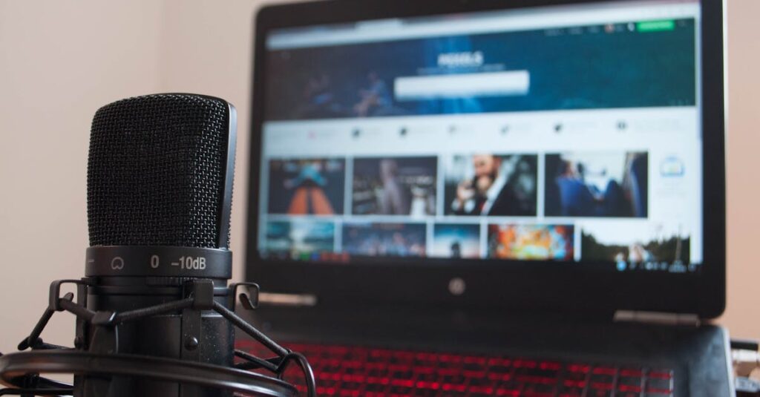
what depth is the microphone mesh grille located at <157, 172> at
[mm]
471
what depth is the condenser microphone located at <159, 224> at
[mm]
471
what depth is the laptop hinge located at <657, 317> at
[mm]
776
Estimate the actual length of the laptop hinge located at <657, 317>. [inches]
2.3
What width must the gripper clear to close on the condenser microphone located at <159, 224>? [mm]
58
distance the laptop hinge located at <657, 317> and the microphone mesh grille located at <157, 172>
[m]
0.425
